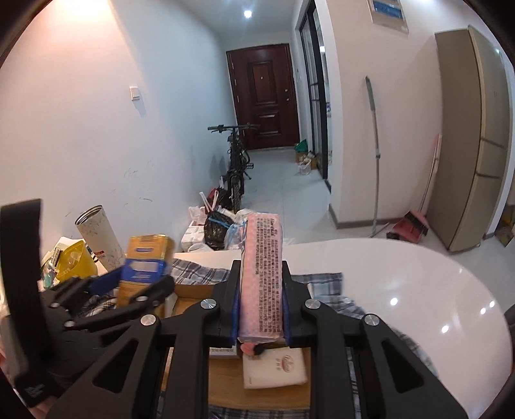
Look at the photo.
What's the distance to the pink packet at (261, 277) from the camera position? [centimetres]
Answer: 9.7 centimetres.
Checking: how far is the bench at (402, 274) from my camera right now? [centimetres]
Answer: 29.4 centimetres.
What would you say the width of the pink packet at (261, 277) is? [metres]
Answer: 0.021 metres.
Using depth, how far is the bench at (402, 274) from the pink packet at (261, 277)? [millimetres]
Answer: 352 millimetres.
